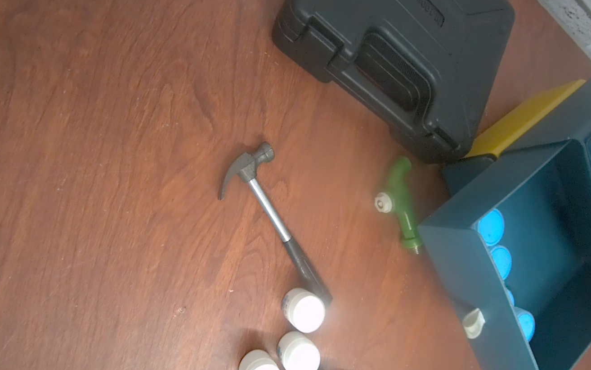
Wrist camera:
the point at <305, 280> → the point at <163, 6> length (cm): 27
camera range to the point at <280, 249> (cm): 31
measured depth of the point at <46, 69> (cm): 26
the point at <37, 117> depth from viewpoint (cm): 25
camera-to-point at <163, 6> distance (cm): 29
